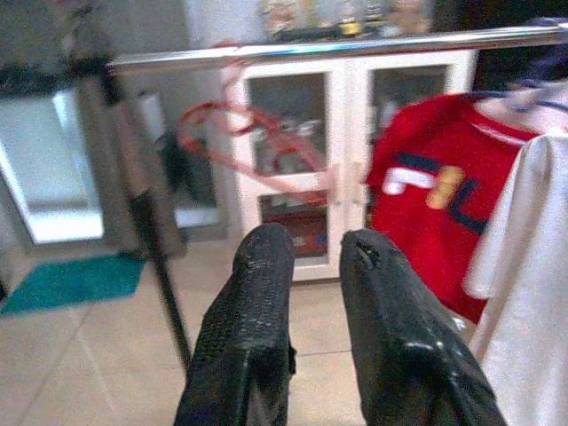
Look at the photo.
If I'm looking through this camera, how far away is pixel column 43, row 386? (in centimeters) 108.7cm
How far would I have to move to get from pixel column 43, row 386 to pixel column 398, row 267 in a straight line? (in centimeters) 135.9cm
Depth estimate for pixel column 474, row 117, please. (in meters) 0.525m
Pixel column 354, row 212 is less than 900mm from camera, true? no
